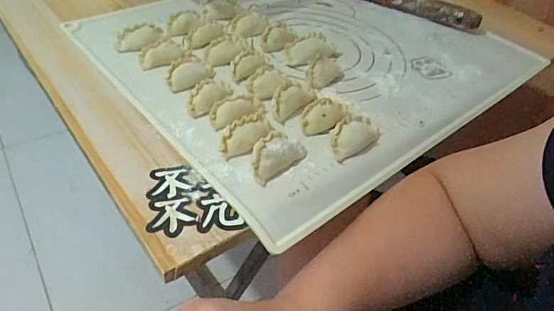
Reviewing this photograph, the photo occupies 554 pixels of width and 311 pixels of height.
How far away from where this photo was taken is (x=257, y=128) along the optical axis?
0.394 metres

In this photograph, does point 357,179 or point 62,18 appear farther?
point 62,18

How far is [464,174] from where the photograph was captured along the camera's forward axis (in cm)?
37.0

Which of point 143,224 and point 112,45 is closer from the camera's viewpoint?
point 143,224

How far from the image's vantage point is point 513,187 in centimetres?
35.9

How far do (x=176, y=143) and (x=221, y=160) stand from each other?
47 millimetres

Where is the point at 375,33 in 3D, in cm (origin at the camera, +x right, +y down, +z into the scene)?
(13.5, -16.7, 58.5)

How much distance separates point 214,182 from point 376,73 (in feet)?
0.850

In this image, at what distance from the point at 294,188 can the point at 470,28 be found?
16.52 inches

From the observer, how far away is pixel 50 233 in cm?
84.3

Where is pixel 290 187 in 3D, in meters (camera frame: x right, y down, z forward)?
(0.011, 0.027, 0.359)

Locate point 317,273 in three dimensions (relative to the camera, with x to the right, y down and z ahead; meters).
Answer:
(0.029, 0.086, 0.309)

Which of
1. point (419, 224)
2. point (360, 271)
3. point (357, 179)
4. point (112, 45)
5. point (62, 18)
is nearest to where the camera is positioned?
point (360, 271)

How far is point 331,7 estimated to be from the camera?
0.628 metres

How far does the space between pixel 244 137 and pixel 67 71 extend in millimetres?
211

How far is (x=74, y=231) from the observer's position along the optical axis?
79.2 cm

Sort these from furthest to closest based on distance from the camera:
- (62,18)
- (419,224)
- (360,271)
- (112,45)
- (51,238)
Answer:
(51,238) > (62,18) > (112,45) > (419,224) > (360,271)

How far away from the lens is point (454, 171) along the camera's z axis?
37.4 cm

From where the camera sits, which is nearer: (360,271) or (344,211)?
(360,271)

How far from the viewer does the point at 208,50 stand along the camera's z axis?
0.485 metres

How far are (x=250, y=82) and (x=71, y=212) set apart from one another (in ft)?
1.769

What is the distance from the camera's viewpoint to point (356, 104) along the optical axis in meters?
0.453

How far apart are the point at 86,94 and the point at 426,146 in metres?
0.341
